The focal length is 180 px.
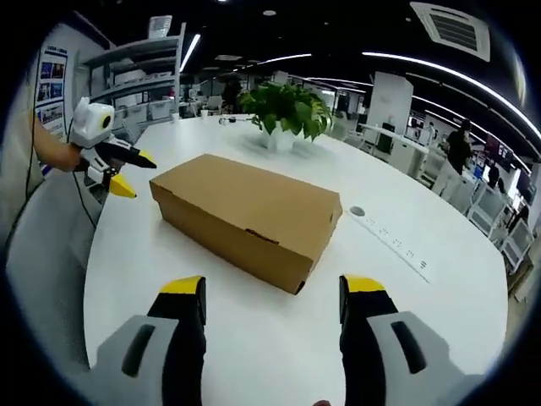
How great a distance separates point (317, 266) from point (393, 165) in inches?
119.07

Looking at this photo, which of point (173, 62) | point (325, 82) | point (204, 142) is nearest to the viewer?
point (204, 142)

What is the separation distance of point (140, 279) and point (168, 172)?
198 mm

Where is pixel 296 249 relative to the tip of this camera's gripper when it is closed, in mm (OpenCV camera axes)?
(13, -6, 44)

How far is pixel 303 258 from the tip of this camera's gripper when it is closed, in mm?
46

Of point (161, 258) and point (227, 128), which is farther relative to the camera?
point (227, 128)

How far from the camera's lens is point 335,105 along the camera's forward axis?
531.6cm

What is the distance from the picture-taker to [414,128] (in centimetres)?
361.5

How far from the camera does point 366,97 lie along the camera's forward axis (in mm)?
4575

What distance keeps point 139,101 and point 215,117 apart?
205.45 inches

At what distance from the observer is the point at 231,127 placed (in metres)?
1.08

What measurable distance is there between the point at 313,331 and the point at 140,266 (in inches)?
10.71

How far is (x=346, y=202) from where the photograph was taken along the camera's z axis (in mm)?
431

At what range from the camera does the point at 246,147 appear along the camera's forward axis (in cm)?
72.4

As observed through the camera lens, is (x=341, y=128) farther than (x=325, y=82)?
No

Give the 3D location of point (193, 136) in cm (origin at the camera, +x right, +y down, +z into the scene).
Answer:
(-42.3, -34.3, 85.7)

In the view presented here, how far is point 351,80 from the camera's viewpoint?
15.183 feet

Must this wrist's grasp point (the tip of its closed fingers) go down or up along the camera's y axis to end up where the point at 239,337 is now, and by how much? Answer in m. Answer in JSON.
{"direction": "down", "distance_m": 0.106}

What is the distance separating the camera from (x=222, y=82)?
5.37 m

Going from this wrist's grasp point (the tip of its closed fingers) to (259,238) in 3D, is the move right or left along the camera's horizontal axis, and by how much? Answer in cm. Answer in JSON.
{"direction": "left", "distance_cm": 2.3}

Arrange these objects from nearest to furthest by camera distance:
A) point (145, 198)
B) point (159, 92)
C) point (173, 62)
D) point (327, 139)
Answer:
1. point (145, 198)
2. point (327, 139)
3. point (173, 62)
4. point (159, 92)

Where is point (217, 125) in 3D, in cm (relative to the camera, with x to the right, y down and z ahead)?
(-37.0, -51.4, 111.8)

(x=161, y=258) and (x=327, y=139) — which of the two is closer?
(x=161, y=258)

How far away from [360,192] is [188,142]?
2.526 ft

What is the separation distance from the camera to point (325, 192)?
27.5 centimetres

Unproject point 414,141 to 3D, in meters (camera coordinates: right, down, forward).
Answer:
(3.927, -1.599, 3.520)
